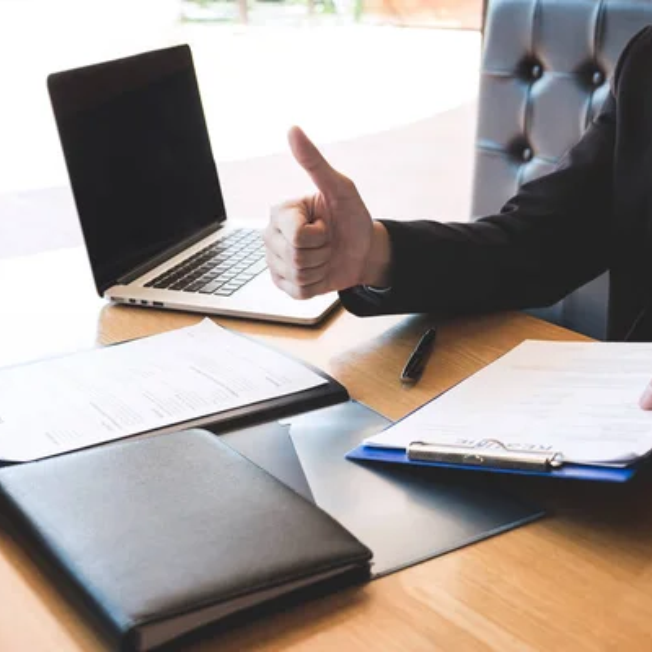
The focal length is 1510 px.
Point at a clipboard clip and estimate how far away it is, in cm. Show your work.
Pixel: (484, 455)
Endpoints: (406, 450), (561, 462)
Size in the image = sqrt((561 - 406)^2 + (462 - 450)^2) = 155 px
True size ≈ 11.2 cm
Distance = focal length * true size / size in the image = 1510 * 11.2 / 155 = 109.1 cm
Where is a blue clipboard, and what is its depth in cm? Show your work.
Pixel: (555, 471)
Endpoints: (346, 455), (633, 475)
Size in the image = sqrt((633 - 346)^2 + (475 - 455)^2) = 288 px
True size ≈ 20.1 cm
Distance = focal length * true size / size in the image = 1510 * 20.1 / 288 = 105.4 cm
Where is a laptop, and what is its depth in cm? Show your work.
Pixel: (158, 193)
Endpoints: (83, 69), (243, 317)
Size in the image = sqrt((243 - 83)^2 + (317 - 69)^2) = 295 px
True size ≈ 29.8 cm
Distance = focal length * true size / size in the image = 1510 * 29.8 / 295 = 152.5 cm
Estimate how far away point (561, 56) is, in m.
1.86
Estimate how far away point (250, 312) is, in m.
1.41
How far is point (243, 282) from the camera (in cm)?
148.6
